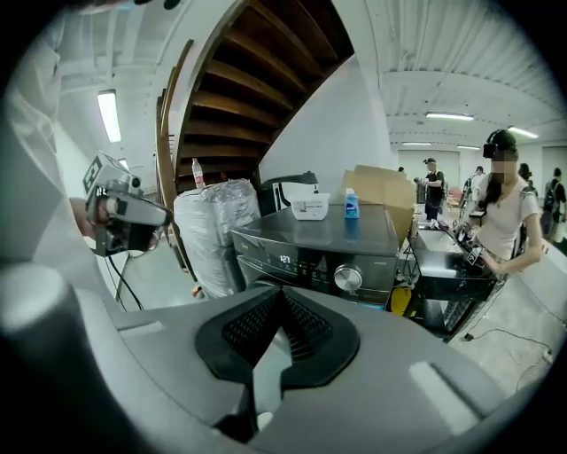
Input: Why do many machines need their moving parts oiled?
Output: Oil reduces friction, so the parts wear more slowly and stay cooler.
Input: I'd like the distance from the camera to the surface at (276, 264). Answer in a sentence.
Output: From the viewpoint of this photo, the surface at (276, 264) is 40.7 cm away.
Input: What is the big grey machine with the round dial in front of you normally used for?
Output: Washing or drying clothes
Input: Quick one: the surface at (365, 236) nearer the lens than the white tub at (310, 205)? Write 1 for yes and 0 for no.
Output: 1
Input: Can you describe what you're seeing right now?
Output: Past my gripper's black jaws, I see a grey front-panel machine with a tub and a bottle on top, a wooden staircase behind it, and several people working in a white room.
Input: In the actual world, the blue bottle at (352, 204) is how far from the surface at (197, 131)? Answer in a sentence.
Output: As the crow flies, the blue bottle at (352, 204) to the surface at (197, 131) is 140.8 cm.
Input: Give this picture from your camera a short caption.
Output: Gripper facing a laundry machine in a busy workshop
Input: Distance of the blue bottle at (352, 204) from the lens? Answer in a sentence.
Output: From the look of it, the blue bottle at (352, 204) is 46.8 cm from the camera.
